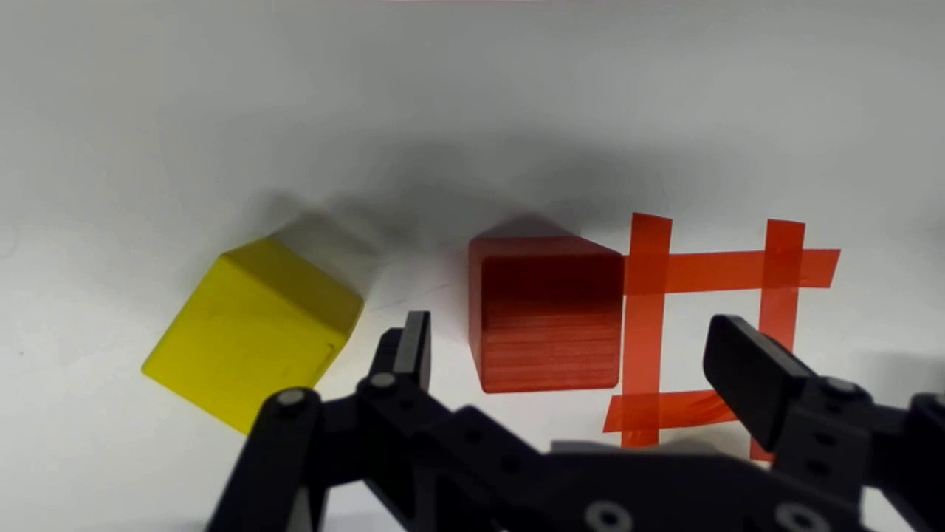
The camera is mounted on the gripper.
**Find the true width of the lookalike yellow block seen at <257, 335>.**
around 0.05 metres

